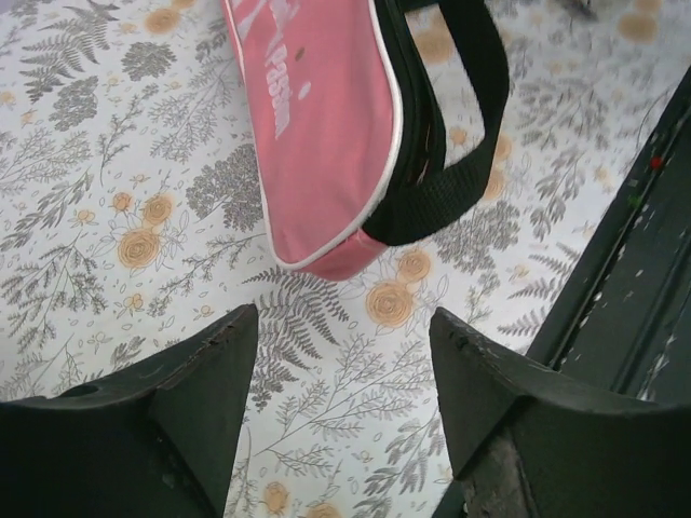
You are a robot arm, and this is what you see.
Report the depth value at the spot at pixel (x=64, y=344).
[A] 12.0cm
[B] 63.0cm
[C] 20.9cm
[D] 36.3cm
[D] 36.3cm
Report the depth value at the spot at pixel (x=451, y=82).
[A] 25.3cm
[B] 74.9cm
[C] 43.5cm
[C] 43.5cm
Report the depth value at the spot at pixel (x=536, y=332).
[A] 60.0cm
[B] 34.4cm
[B] 34.4cm
Report the depth value at the spot at pixel (x=68, y=337).
[A] 36.5cm
[B] 18.4cm
[A] 36.5cm
Report the depth value at the spot at pixel (x=269, y=291).
[A] 17.7cm
[B] 36.9cm
[B] 36.9cm
